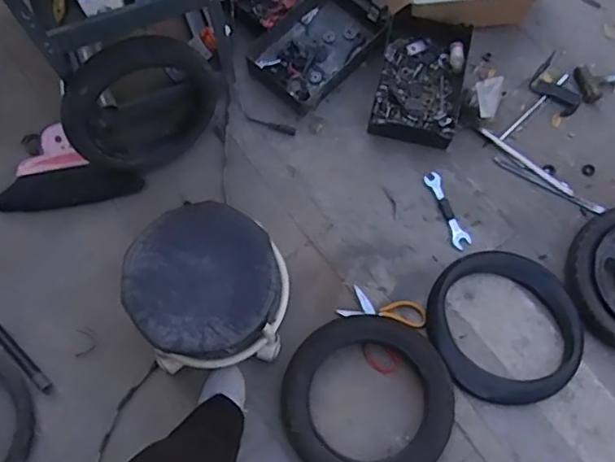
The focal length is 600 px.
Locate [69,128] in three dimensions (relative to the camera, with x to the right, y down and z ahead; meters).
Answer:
(-0.519, -0.225, 1.299)

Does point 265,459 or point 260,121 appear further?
point 260,121

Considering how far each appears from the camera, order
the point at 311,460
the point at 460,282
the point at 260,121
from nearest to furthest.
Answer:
the point at 311,460 < the point at 460,282 < the point at 260,121

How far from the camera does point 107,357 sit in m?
1.36

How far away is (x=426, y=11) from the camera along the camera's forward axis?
1561mm

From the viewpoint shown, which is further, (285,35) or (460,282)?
(285,35)

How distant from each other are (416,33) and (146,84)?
72.4cm

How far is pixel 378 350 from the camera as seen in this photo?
134.7 centimetres

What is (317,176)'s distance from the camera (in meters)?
1.49

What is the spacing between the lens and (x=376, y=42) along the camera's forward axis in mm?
1597

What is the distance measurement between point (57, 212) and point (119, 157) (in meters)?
0.20

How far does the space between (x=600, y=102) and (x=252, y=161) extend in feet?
3.05

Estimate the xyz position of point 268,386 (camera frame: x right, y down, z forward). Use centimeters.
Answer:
(-8.7, 35.1, 134.0)

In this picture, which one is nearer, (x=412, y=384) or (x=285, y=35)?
(x=412, y=384)

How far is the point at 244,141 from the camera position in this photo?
1.54 metres

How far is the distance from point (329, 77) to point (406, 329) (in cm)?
70.0

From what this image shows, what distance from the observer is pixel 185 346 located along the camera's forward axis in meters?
1.15

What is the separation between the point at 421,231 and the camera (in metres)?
1.45

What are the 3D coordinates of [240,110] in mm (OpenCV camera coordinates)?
(-176, -317, 1564)

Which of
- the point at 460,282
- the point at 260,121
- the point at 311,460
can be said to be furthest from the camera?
the point at 260,121

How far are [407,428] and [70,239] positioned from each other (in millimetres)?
891

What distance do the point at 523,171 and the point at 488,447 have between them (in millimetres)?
679

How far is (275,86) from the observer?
156.9cm
